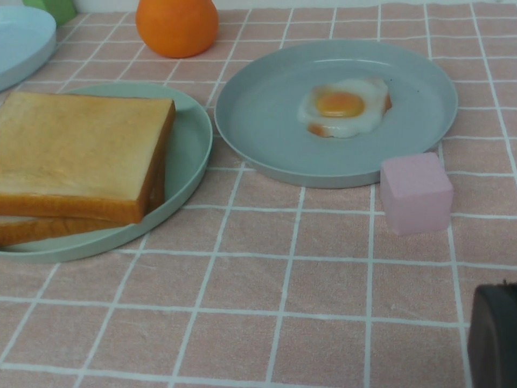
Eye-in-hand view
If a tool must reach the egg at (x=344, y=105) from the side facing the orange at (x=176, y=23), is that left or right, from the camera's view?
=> left
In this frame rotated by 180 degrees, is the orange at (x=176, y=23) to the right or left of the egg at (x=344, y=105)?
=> right
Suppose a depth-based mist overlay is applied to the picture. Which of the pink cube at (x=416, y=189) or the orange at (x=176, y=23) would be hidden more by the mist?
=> the orange
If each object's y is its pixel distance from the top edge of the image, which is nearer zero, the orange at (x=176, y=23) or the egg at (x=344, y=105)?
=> the orange
